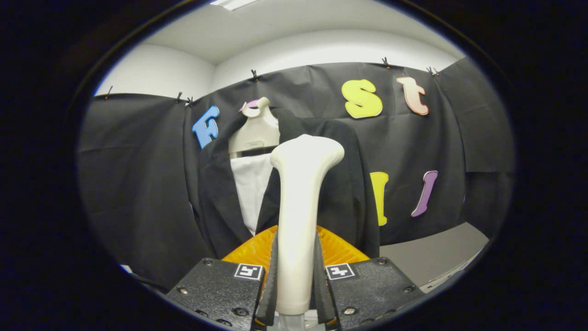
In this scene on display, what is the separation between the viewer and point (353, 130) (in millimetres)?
278

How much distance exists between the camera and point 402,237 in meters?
0.554

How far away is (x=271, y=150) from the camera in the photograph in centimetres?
29.0

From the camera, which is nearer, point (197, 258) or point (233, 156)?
point (233, 156)

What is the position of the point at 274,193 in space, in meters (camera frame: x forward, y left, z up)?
(0.245, 0.039, -0.050)

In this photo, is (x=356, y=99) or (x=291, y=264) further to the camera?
(x=356, y=99)

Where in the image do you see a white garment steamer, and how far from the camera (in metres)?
(299, 207), 0.117 metres

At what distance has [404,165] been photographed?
1.791 feet

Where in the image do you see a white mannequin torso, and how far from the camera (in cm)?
(255, 131), 30.3 cm

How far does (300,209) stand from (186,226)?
96.0cm

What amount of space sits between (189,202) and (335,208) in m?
0.913

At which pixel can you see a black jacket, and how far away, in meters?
(340,184), 0.247 meters

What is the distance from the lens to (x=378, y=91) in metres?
0.559

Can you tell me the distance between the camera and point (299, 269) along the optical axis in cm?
8.1

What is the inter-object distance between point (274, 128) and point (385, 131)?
525 mm

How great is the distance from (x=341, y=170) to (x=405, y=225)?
653mm

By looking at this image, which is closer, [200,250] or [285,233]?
[285,233]

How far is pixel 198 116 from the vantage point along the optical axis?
2.590 ft

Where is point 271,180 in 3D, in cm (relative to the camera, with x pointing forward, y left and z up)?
(24.9, 4.6, -2.6)

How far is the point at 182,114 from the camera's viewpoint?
72.4 cm
